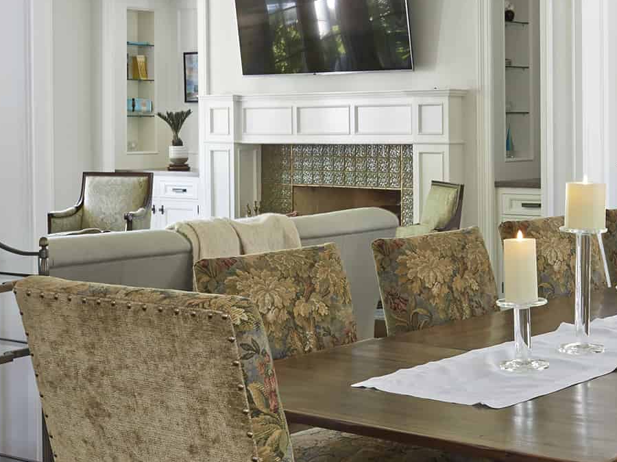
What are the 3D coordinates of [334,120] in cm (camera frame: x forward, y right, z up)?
(773, 17, 73)

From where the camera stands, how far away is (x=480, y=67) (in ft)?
23.1

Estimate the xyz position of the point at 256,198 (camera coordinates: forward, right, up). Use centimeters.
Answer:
(843, -37, 24)

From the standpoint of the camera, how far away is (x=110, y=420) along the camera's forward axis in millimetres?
1851

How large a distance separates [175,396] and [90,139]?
794 centimetres

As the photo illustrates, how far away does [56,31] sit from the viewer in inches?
360

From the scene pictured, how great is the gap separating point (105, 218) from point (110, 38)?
2058 mm

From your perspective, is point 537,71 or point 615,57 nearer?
point 615,57

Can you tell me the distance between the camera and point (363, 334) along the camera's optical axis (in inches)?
222

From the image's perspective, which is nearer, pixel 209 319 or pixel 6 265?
pixel 209 319

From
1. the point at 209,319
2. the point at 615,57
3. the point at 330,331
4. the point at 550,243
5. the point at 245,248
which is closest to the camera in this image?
the point at 209,319

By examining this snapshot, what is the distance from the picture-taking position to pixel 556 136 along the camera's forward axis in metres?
5.64

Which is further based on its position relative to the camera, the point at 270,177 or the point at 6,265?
the point at 270,177

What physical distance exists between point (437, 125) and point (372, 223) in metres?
2.05

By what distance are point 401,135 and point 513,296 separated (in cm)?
517

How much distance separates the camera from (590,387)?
89.2 inches

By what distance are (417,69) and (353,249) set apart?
2.56m

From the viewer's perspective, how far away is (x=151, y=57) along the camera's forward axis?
9921mm

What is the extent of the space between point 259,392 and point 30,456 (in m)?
1.91

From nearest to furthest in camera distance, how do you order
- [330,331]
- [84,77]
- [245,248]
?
[330,331], [245,248], [84,77]

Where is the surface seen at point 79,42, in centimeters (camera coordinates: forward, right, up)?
(929, -177, 147)

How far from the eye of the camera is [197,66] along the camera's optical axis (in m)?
9.63

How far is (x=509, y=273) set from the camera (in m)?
2.25
